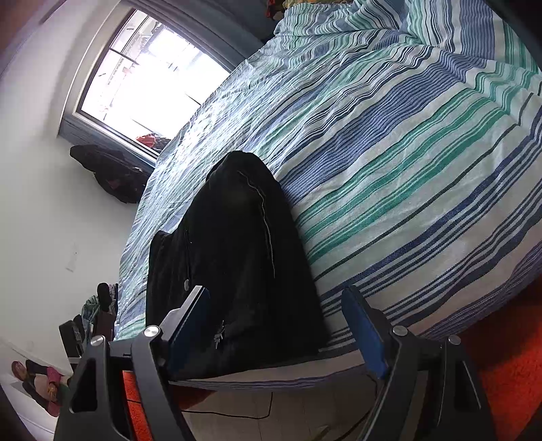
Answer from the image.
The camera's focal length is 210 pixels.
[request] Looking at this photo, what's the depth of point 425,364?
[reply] 5.2 centimetres
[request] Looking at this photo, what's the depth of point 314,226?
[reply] 17.4 centimetres
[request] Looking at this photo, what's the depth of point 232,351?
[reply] 12.9 centimetres
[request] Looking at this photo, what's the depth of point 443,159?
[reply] 10.2 centimetres
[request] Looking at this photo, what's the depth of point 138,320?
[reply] 43.2 centimetres
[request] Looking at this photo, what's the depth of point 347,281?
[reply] 13.4 centimetres
